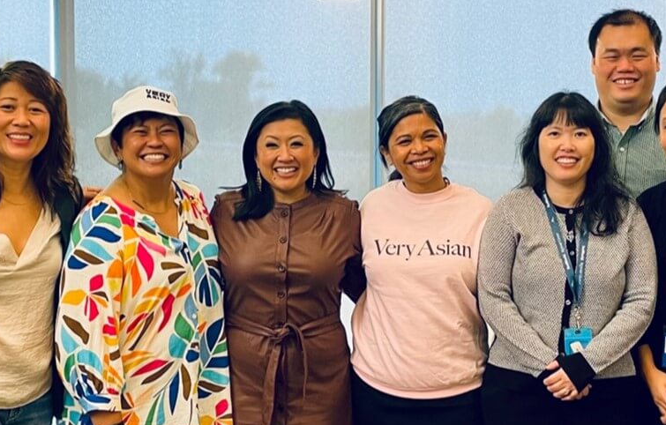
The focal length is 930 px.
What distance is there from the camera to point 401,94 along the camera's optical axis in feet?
16.4

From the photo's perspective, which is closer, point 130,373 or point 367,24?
point 130,373

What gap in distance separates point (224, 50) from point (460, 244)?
295 centimetres

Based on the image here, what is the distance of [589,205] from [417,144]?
48 centimetres

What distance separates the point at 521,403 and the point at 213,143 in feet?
10.5

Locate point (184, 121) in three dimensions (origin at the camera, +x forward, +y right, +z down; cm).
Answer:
(241, -37, -23)

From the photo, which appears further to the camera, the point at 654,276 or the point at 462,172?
the point at 462,172

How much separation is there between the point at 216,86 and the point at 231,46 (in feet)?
0.76

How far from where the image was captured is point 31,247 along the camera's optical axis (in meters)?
2.18

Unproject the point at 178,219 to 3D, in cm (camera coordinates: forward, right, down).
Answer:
(241, -39, 2)

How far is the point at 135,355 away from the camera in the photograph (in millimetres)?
2255

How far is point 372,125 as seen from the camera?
16.6 ft

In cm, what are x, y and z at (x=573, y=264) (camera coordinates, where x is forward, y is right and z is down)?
(232, 61, 13)

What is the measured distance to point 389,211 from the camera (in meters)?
2.54

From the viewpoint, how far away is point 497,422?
2.34 metres

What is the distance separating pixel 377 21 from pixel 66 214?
3025 millimetres

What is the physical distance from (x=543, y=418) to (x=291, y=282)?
742mm

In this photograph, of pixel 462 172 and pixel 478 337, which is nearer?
pixel 478 337

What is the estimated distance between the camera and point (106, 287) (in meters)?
2.17

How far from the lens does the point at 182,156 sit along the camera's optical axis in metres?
2.44

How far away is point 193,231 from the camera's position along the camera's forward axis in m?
2.42
